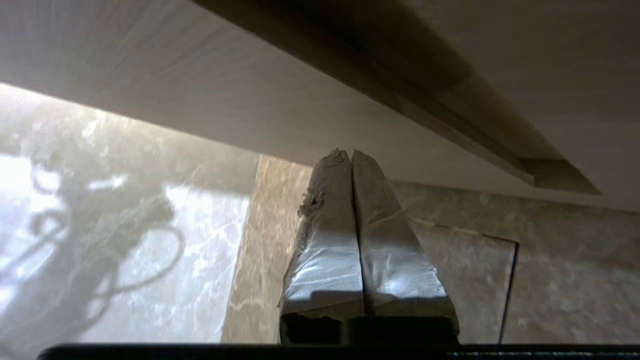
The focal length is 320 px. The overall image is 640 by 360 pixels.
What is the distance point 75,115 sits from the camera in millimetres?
416

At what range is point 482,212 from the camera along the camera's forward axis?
0.27m
